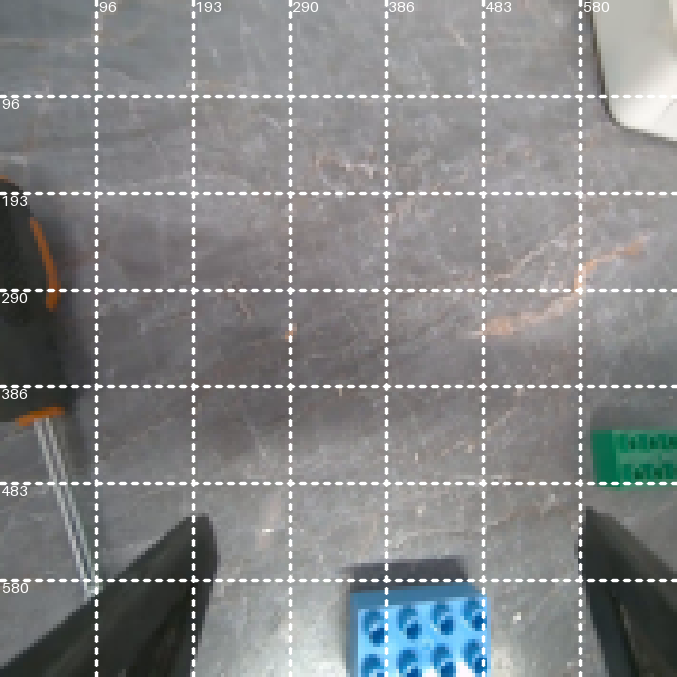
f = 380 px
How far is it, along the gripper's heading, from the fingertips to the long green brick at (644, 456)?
10.8 cm

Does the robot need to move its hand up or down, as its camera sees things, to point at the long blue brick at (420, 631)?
Down

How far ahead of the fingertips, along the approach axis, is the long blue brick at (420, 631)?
3.0 cm

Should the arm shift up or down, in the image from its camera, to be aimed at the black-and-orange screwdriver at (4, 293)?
Up

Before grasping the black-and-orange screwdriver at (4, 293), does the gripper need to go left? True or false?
True

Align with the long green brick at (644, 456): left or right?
Right

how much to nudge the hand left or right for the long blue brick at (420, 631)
1.3 cm to the right

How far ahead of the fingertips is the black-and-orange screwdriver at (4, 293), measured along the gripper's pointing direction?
7.2 cm

